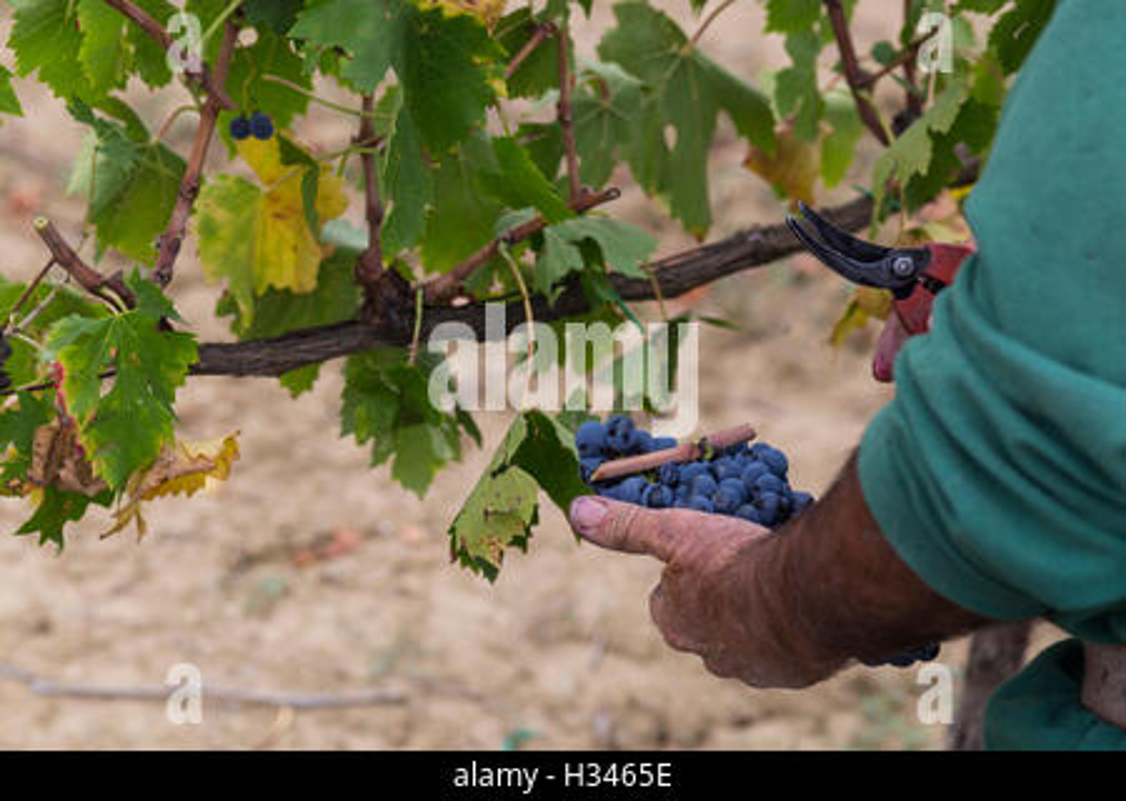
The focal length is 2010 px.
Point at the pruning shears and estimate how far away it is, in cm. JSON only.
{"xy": [884, 266], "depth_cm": 96.4}
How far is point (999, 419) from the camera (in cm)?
81.9
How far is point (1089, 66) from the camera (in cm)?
81.5
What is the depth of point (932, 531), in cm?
84.3
